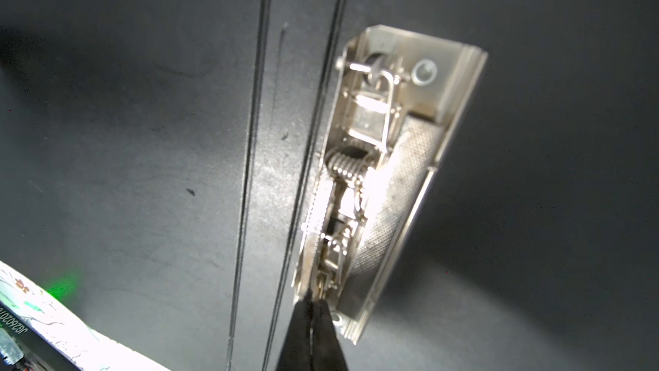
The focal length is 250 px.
For alignment with the metal clip @ <378, 169>, the direction of travel is right.
Per the wrist feed, pointing the jaws at the metal clip @ <378, 169> needs a move up.
